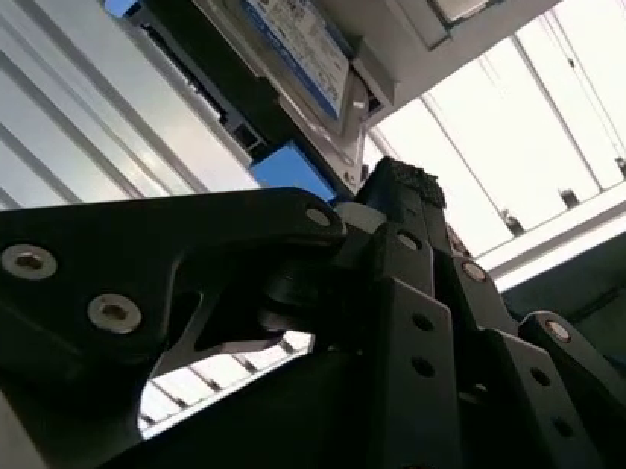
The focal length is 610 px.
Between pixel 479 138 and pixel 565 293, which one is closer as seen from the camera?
pixel 479 138

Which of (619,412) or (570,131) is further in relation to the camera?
(570,131)

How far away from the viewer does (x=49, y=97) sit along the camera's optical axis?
39.0 centimetres

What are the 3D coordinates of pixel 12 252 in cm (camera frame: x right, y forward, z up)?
(-3.7, 7.7, -0.2)

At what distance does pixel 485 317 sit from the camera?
4.34 inches

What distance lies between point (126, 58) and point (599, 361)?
1.096 feet

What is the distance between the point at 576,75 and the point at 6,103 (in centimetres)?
35.3

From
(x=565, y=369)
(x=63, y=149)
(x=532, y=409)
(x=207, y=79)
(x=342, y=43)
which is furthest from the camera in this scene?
(x=63, y=149)

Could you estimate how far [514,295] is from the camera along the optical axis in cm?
141.7

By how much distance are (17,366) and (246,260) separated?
3.9cm

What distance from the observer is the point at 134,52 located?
1.205ft

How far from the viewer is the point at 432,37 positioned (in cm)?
32.4

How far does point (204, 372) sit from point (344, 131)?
0.321 meters

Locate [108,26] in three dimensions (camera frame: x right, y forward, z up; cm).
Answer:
(-11.9, 36.1, 12.2)

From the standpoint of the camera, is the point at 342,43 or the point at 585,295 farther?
the point at 585,295

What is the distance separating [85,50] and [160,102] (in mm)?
51

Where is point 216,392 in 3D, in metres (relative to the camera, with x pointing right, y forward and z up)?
(-0.081, 0.519, -0.134)

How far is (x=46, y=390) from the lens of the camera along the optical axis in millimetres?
73

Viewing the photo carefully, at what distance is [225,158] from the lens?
39.9 cm

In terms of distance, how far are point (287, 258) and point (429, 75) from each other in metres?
0.265

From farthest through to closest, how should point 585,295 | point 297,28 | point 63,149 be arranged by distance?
1. point 585,295
2. point 63,149
3. point 297,28

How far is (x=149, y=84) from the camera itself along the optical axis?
377 mm

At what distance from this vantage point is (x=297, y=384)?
8.1 cm
